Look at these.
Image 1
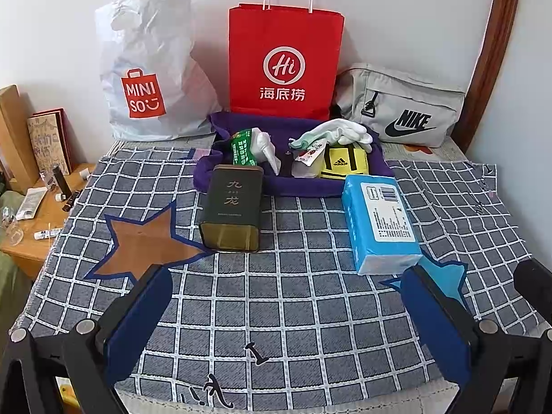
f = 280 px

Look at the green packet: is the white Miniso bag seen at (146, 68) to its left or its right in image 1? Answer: left
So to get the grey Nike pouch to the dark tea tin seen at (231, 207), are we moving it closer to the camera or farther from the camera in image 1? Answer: closer
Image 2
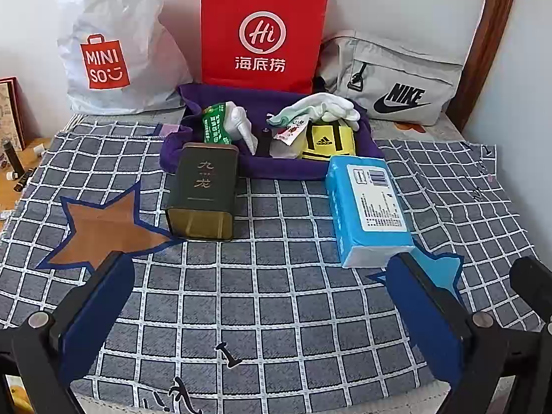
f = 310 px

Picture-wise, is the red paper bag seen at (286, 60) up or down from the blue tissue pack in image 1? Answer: up
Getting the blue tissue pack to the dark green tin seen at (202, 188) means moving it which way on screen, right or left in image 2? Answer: left
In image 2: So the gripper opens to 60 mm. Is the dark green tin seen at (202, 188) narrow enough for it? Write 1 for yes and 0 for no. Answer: 0
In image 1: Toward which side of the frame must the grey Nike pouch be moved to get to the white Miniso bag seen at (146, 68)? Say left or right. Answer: left
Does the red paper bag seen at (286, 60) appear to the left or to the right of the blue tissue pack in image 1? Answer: left
